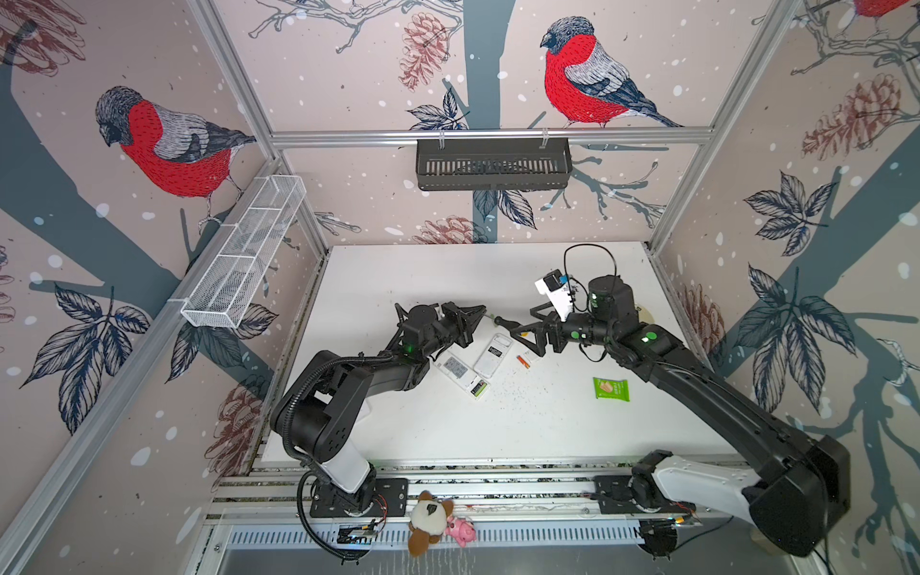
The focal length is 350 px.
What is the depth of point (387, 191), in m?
1.09
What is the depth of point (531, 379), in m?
0.92
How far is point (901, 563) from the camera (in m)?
0.55
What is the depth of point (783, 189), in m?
0.73
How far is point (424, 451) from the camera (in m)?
0.82
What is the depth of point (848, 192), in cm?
60.1
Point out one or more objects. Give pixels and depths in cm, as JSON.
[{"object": "brown white plush dog", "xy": [428, 515], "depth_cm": 69.4}, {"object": "pink plush toy", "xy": [462, 531], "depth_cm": 68.2}, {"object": "green snack packet", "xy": [604, 389], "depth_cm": 89.0}]
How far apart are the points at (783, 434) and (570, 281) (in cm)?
34.6
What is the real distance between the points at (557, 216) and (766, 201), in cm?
55.1
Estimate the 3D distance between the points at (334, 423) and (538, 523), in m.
0.53
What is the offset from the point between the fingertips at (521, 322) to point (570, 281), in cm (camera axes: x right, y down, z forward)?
7.7, -8.8, -9.5
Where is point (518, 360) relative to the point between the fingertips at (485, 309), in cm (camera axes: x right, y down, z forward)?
9.4, 14.7, 9.0
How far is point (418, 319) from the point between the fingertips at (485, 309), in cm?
21.3
